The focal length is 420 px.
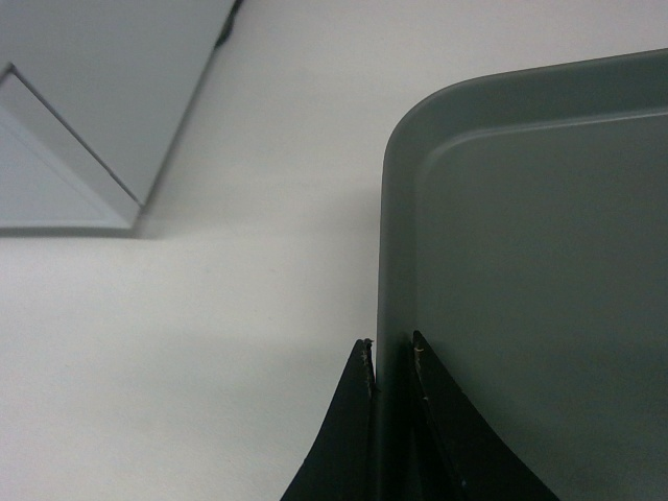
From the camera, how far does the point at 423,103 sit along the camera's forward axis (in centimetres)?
13.2

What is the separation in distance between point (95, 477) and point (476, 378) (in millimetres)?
157

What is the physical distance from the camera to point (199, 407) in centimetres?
17.4

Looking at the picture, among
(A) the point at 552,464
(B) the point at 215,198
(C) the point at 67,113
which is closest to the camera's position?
(A) the point at 552,464

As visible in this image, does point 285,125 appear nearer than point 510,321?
No

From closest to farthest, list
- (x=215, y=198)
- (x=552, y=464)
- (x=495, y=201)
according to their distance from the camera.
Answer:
1. (x=552, y=464)
2. (x=495, y=201)
3. (x=215, y=198)

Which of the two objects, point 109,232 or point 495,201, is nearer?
point 495,201

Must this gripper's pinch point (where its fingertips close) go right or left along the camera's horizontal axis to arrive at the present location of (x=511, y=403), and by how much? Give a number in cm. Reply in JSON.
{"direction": "right", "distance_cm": 3.1}

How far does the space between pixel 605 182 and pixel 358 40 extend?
0.718ft

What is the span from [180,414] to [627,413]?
0.157 m

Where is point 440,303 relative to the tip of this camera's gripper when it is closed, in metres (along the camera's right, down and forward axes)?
(0.018, -0.010, 0.013)

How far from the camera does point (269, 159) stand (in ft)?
0.795

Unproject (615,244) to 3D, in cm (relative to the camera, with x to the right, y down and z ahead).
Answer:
(7.4, -0.4, 11.2)

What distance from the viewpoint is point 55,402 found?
18.9cm

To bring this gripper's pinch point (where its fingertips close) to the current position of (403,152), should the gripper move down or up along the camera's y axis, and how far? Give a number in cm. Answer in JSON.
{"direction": "up", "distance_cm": 5.6}

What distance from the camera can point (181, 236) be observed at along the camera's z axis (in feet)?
0.730

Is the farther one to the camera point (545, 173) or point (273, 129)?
point (273, 129)

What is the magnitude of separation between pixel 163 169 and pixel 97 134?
6.0 centimetres

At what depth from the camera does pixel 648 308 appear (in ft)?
0.331

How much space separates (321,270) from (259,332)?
1.58 inches

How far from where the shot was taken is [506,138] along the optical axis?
138mm

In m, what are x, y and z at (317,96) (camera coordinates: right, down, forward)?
(-0.015, -0.102, 0.264)

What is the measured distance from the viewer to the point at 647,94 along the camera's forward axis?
0.127 metres

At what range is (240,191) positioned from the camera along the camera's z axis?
0.232m

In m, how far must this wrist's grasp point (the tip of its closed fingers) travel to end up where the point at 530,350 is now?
0.038

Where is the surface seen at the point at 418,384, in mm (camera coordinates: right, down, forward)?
(15, 24, 80)

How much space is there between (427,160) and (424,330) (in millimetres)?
59
